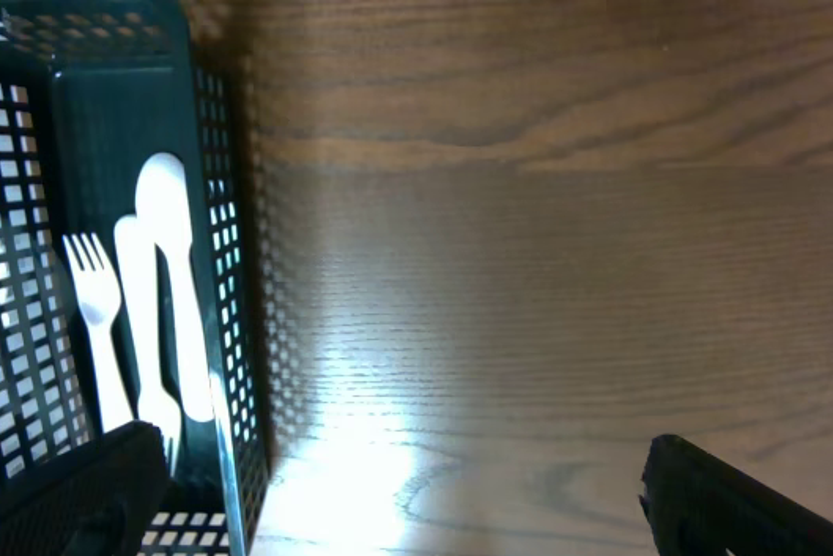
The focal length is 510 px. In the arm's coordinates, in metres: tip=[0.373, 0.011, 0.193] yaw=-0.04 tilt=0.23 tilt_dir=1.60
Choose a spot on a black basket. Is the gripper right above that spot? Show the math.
Black basket: at (55, 88)
Where the gripper would land: (408, 272)
Offset right in the picture ≈ -0.191 m
Offset up in the picture ≈ 0.101 m
Picture right, in the arm's axes = (cos(yaw), sin(yaw)) = (cos(-0.04), sin(-0.04)) = (0.999, -0.040)
Picture up, in the arm's axes = (-sin(yaw), cos(yaw)) = (0.040, 0.999)
Move = offset right · picture right + offset up · picture up = -0.191 · (0.999, -0.040) + 0.101 · (0.040, 0.999) = (-0.187, 0.109) m
Goal = tip + move = (0.373, 0.011) + (-0.187, 0.109) = (0.186, 0.120) m
Length of the move = √((-0.187)² + 0.109²) = 0.216 m
Lined up (within 0.02 m)? 0.216 ≥ 0.02, so no
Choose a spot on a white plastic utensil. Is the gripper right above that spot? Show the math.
White plastic utensil: at (161, 189)
Where the gripper would land: (408, 272)
Offset right in the picture ≈ -0.136 m
Offset up in the picture ≈ 0.048 m
Picture right, in the arm's axes = (cos(yaw), sin(yaw)) = (cos(-0.04), sin(-0.04)) = (0.999, -0.040)
Picture up, in the arm's axes = (-sin(yaw), cos(yaw)) = (0.040, 0.999)
Move = offset right · picture right + offset up · picture up = -0.136 · (0.999, -0.040) + 0.048 · (0.040, 0.999) = (-0.134, 0.053) m
Goal = tip + move = (0.373, 0.011) + (-0.134, 0.053) = (0.239, 0.064) m
Length of the move = √((-0.134)² + 0.053²) = 0.144 m
Lined up (within 0.02 m)? 0.144 ≥ 0.02, so no
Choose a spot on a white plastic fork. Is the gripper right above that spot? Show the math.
White plastic fork: at (95, 281)
Where the gripper would land: (408, 272)
Offset right in the picture ≈ -0.181 m
Offset up in the picture ≈ -0.004 m
Picture right, in the arm's axes = (cos(yaw), sin(yaw)) = (cos(-0.04), sin(-0.04)) = (0.999, -0.040)
Picture up, in the arm's axes = (-sin(yaw), cos(yaw)) = (0.040, 0.999)
Move = offset right · picture right + offset up · picture up = -0.181 · (0.999, -0.040) + (-0.004) · (0.040, 0.999) = (-0.181, 0.003) m
Goal = tip + move = (0.373, 0.011) + (-0.181, 0.003) = (0.192, 0.014) m
Length of the move = √((-0.181)² + 0.003²) = 0.181 m
Lined up (within 0.02 m)? 0.181 ≥ 0.02, so no
